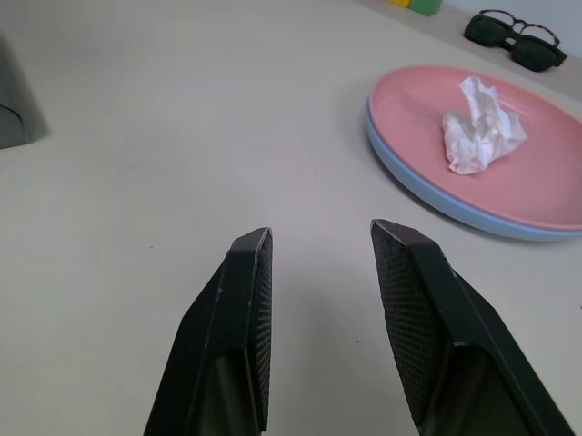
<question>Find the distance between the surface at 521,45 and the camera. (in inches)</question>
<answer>Close to 20 in.</answer>
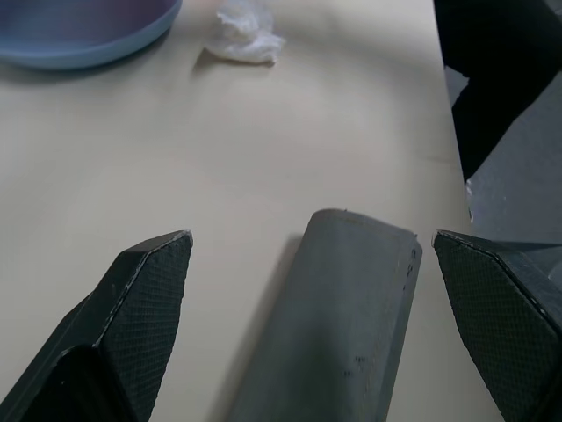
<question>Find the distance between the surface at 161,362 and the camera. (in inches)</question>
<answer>Close to 3 in.</answer>
